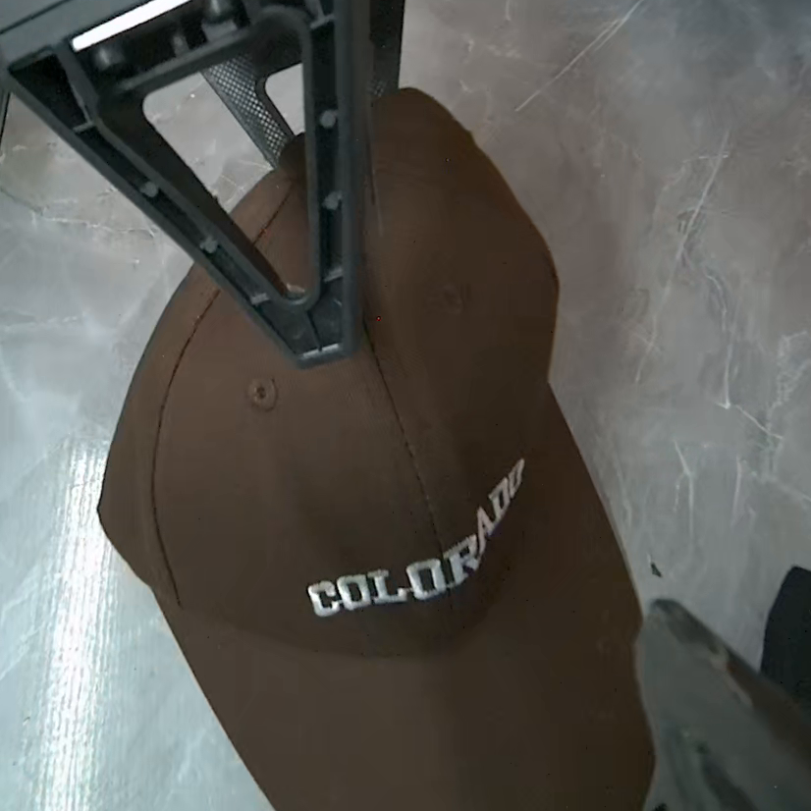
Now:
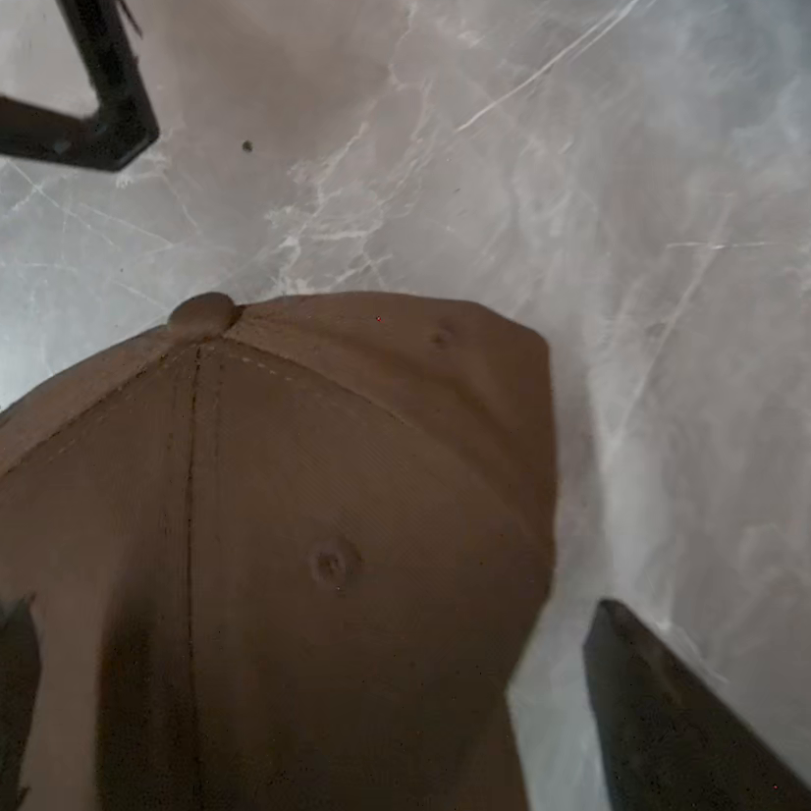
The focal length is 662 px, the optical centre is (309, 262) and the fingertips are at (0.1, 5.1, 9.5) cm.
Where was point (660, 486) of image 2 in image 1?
[707, 316]
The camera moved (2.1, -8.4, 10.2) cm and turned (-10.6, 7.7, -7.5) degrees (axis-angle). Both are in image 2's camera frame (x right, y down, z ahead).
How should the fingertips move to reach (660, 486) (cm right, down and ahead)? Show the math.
In image 1: (707, 316)
Lens distortion: small
With the camera's turn undone = (707, 316) rotated by (10.6, -7.7, 7.5) degrees = (591, 236)
Parallax in y = 236 - 486 = -250 px
Pixels from centre = 236 - 262 = -26 px
Depth = (focal length × move down - pixels from centre × move ahead) / parallax = (662 × (-8.4) - (-26) × 10.2) / (-250) = (-5560.8 - (-265.2)) / (-250) = -5295.6 / (-250) = 21.2 cm
Right of the camera ≈ 11.3 cm
Down from the camera ≈ 6.7 cm
From the fingertips = (right, down, depth) - fingertips = (11.3, 6.7, 21.2) - (0.1, 5.1, 9.5) = (11.2, 1.6, 11.7) cm
Between the fingers? no
